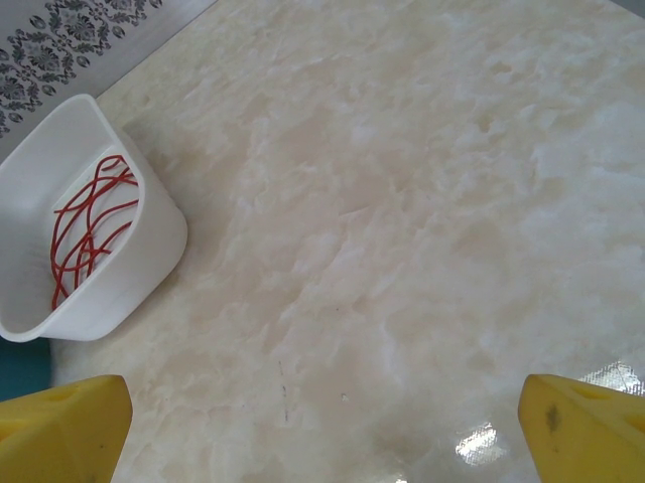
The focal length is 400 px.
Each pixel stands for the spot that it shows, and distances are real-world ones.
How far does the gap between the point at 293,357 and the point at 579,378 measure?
161 millimetres

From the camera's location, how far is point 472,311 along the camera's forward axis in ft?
0.741

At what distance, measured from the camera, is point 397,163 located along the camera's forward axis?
0.939ft

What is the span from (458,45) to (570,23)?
75 mm

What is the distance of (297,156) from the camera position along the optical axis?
0.330 m

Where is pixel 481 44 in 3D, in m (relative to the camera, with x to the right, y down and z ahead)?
(0.120, -0.152, 0.297)

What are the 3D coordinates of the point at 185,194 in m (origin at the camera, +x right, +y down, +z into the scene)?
(-0.128, -0.048, 0.371)

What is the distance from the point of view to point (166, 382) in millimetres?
295

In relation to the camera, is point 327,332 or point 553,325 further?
point 327,332

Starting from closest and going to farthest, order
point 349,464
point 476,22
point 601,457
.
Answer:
point 601,457 < point 349,464 < point 476,22

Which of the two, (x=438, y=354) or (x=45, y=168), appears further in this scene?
(x=45, y=168)

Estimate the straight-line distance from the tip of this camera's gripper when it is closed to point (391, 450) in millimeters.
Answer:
148

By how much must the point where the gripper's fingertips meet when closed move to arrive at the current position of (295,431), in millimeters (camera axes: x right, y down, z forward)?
(-17, 78, 147)

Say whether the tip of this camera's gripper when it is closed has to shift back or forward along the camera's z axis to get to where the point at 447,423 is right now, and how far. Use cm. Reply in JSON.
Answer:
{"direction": "forward", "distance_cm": 11.5}

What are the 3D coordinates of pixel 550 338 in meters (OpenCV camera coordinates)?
(0.119, 0.048, 0.204)

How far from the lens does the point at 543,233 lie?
22.6 centimetres

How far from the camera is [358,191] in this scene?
0.291 meters

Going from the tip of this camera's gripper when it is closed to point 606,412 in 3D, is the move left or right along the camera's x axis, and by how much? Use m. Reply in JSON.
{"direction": "right", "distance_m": 0.051}

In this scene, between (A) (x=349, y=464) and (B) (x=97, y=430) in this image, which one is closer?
(B) (x=97, y=430)

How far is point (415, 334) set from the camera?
0.768ft

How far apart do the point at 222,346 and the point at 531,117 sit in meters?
0.264

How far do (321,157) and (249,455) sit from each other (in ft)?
0.720

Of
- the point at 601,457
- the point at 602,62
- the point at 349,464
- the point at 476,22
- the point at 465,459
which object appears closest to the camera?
the point at 601,457

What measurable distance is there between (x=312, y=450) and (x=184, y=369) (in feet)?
0.385

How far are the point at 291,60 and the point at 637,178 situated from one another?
29.9cm

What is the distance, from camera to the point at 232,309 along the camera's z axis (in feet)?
0.973

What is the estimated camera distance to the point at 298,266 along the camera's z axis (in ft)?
0.942
